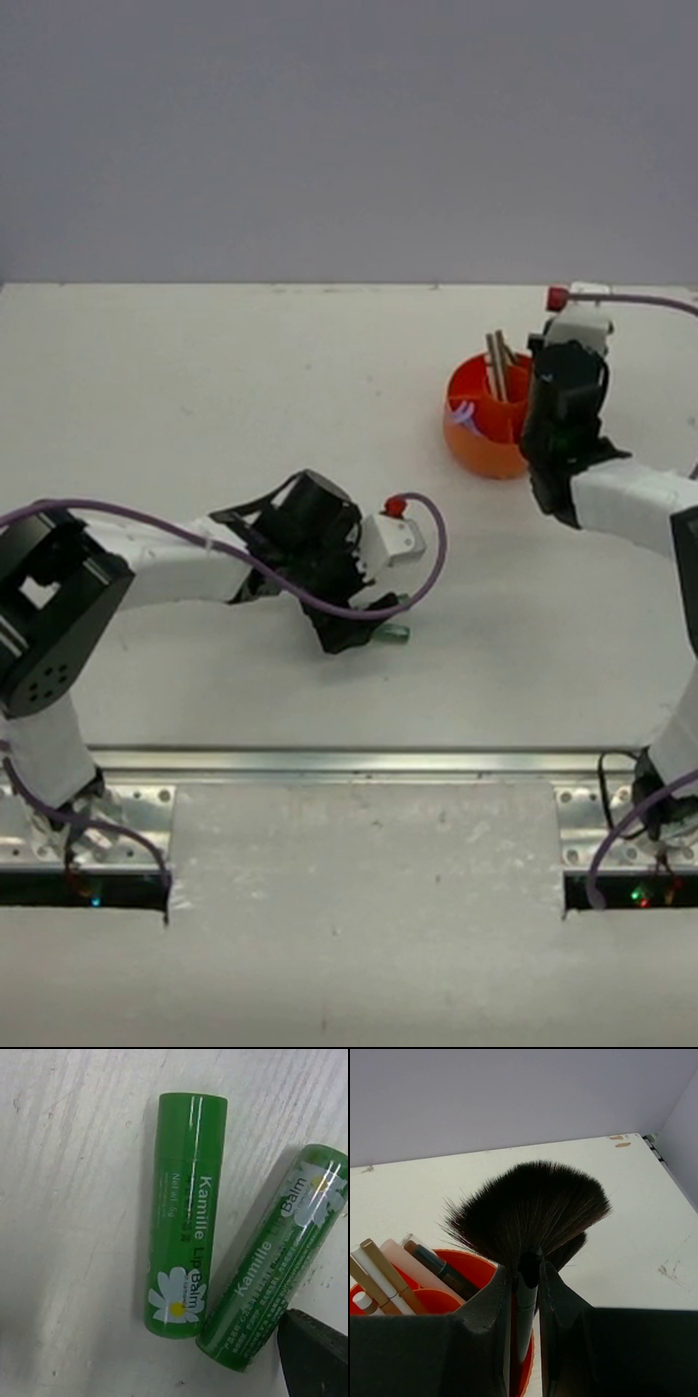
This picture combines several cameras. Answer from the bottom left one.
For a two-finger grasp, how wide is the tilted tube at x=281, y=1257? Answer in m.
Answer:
0.017 metres
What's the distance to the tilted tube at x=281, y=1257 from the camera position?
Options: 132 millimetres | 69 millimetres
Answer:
132 millimetres
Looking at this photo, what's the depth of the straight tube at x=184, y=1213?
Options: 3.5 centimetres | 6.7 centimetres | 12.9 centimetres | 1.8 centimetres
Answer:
12.9 centimetres
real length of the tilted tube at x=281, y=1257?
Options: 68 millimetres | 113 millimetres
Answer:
68 millimetres
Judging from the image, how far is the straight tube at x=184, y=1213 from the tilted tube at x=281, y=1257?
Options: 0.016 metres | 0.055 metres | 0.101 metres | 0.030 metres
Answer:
0.030 metres
